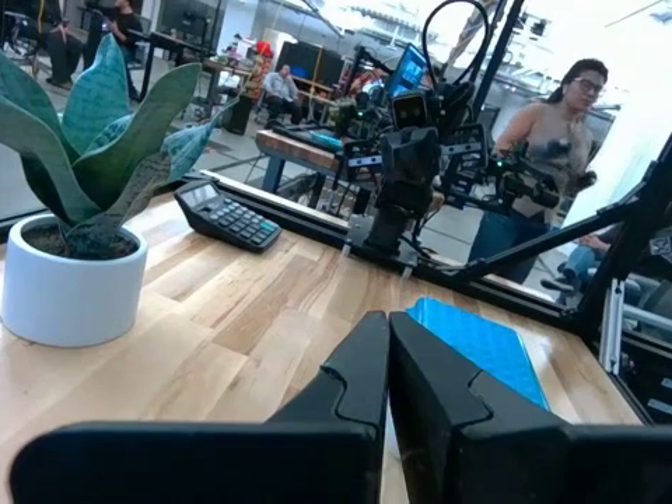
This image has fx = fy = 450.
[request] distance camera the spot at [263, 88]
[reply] 4.750 meters
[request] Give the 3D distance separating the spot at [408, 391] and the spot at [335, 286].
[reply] 0.551 meters
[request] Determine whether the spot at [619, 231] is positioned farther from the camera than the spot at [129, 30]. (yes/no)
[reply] no
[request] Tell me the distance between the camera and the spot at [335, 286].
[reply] 0.633 meters
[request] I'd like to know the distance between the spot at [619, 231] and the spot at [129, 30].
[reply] 4.939 meters
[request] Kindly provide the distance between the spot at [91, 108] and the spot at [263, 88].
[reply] 4.681 meters
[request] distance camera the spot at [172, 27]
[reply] 4.621 meters
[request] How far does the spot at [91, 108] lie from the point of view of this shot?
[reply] 0.375 meters
